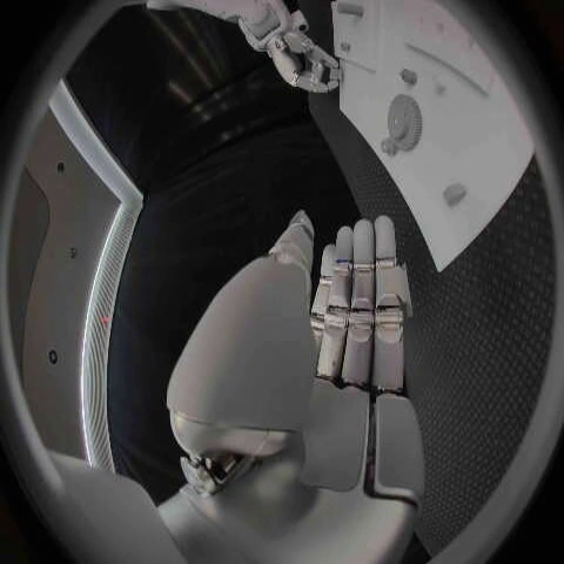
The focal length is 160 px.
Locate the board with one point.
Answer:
(470, 154)

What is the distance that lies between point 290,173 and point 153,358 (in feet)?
3.95

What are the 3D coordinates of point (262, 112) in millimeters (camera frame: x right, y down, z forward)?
(-186, -1133, 1056)

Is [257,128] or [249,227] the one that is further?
[257,128]

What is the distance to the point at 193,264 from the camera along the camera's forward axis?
0.86 meters

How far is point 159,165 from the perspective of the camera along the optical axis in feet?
3.65

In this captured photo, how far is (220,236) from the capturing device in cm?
88.5

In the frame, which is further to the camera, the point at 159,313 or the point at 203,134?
the point at 203,134

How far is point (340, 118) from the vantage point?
34.1 cm

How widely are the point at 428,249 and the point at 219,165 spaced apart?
4.741 feet

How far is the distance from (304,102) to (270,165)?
50.0 cm

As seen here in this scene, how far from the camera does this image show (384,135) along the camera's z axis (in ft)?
0.64

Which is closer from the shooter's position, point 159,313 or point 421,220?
point 421,220

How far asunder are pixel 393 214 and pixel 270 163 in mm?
1015

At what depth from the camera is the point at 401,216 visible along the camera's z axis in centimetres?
22.8

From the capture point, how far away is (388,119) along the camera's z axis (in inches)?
5.98

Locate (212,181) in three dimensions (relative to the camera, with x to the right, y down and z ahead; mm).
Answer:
(-566, -629, 1093)

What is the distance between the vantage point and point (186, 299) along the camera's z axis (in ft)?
2.59
